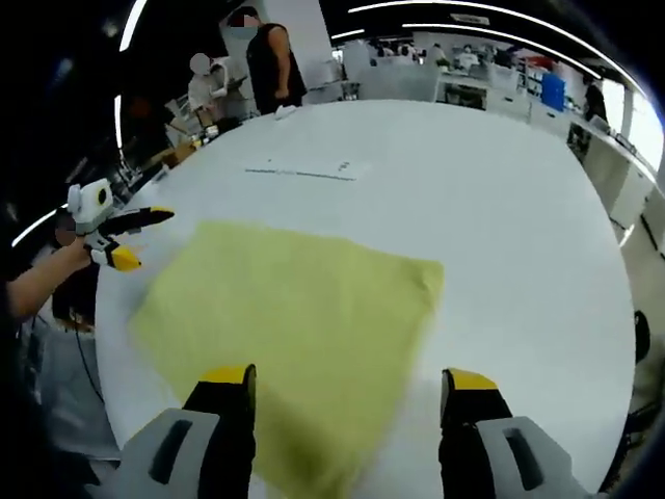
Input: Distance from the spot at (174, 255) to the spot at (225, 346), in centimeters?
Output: Roughly 24.3 cm in a straight line.
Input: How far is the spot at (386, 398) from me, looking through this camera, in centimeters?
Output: Maybe 12.9 cm.
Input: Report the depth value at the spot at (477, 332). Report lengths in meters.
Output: Around 0.145 m.
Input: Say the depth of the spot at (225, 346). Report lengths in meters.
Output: Approximately 0.177 m.
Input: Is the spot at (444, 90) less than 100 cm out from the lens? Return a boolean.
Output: False
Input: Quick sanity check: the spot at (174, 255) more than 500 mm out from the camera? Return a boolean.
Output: False
